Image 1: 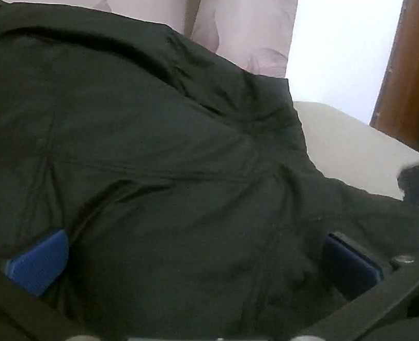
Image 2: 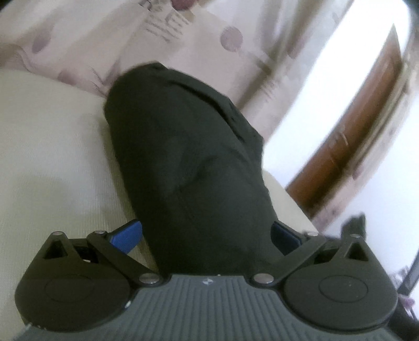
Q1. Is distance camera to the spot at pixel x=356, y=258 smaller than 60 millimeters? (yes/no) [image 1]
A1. No.

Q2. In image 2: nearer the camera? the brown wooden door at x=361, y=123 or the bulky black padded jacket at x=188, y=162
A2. The bulky black padded jacket.

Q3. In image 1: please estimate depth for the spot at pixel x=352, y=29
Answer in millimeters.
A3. 839 millimeters.

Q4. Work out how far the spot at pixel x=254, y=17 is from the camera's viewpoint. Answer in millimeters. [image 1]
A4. 634 millimeters.

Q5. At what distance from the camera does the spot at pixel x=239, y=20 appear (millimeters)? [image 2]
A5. 434 millimeters.

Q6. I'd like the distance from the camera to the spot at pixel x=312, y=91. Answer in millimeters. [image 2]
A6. 752 millimeters.

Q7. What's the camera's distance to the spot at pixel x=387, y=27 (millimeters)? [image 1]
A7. 911 millimeters.

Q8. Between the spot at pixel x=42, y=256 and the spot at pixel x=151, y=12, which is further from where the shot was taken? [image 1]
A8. The spot at pixel x=151, y=12.

